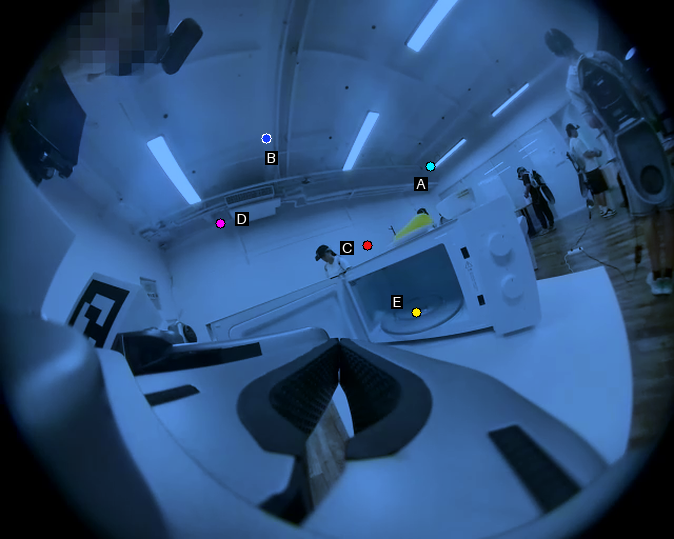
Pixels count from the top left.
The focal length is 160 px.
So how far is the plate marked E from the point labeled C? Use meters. I'd say 3.5 m.
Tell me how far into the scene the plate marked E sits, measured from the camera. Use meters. Looks like 0.5 m.
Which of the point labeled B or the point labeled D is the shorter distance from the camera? Looks like the point labeled B.
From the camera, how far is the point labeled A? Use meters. 4.2 m from the camera.
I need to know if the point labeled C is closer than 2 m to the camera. no
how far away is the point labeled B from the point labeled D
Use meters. 2.2 m
